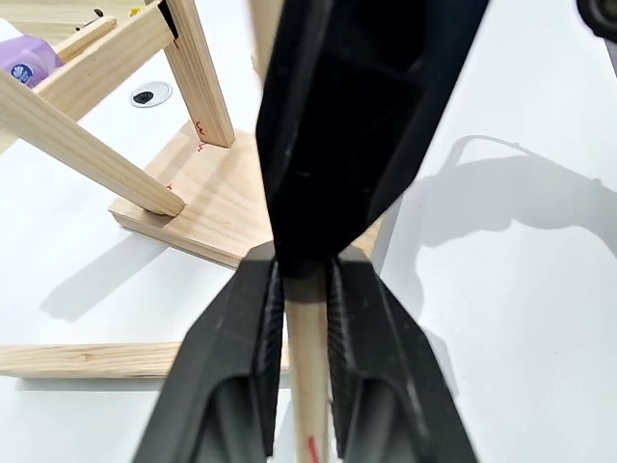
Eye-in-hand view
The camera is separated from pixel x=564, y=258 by 246 millimetres.
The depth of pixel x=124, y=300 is 256 millimetres.
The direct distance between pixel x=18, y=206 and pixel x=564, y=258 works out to 545 millimetres.
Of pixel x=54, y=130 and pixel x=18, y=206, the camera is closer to pixel x=54, y=130.
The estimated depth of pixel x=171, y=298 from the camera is 254 millimetres.
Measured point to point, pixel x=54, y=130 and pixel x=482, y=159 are 355 millimetres apart.
